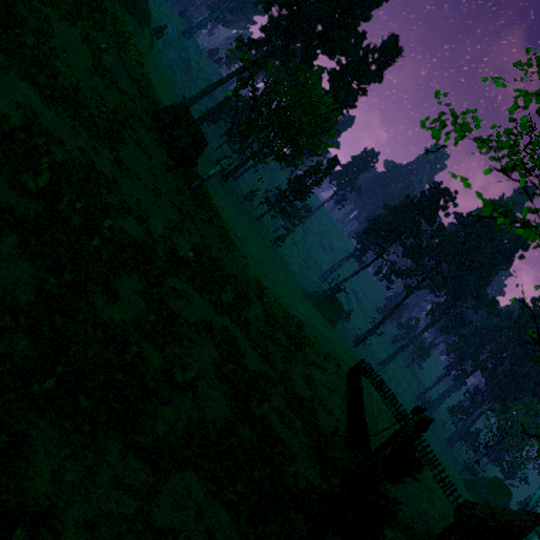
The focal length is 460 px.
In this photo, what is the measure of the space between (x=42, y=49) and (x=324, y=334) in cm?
3157

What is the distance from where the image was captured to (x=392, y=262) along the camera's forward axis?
254 ft

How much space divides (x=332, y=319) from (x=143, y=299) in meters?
56.1

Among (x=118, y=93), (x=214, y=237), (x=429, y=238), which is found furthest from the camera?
(x=429, y=238)

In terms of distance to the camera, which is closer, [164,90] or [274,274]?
[274,274]

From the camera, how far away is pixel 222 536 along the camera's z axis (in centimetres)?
931

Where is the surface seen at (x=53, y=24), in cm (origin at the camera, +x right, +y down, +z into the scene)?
(-865, -989, 1806)

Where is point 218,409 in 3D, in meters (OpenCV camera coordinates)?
(-1.22, 3.44, 12.43)

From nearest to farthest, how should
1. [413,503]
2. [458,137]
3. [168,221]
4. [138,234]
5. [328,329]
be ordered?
[458,137] < [138,234] < [168,221] < [413,503] < [328,329]

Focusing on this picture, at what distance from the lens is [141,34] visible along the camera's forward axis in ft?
111

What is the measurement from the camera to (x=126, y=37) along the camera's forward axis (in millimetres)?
30595

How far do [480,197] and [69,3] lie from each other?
63.4ft

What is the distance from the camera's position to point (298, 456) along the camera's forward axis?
1475 centimetres

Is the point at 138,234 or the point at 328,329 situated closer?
the point at 138,234

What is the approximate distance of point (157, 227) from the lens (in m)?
18.3

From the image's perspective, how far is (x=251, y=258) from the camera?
4288 cm

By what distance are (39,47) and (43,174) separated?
8959mm

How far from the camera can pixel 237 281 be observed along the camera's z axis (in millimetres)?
24590

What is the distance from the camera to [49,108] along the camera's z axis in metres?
15.4

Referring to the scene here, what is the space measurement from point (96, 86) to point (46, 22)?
2.95m

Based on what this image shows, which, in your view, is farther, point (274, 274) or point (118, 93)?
point (274, 274)

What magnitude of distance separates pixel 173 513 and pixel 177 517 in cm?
11

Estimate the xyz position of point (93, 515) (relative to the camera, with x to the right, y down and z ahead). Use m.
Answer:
(-2.61, 3.61, 7.85)
